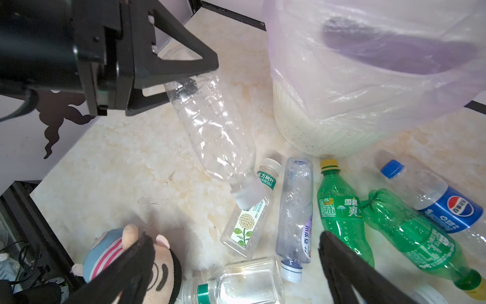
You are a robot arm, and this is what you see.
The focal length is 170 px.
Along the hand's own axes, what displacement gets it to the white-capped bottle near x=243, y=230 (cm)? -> right by 1.5, down by 14.7, forward by 12.1
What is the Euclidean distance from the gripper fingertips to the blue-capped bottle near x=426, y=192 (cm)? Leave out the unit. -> 34.6
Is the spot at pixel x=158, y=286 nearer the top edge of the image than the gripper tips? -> Nope.
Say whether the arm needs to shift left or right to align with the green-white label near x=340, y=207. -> right
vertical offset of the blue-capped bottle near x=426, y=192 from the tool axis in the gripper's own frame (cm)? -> down by 9.6
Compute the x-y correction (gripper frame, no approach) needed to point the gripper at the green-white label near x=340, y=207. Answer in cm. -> right by 16.5, down by 11.3
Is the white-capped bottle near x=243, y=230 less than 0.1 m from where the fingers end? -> Nope.
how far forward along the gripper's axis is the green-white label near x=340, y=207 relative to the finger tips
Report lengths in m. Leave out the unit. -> 0.132
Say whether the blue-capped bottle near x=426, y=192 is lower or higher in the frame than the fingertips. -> Higher.
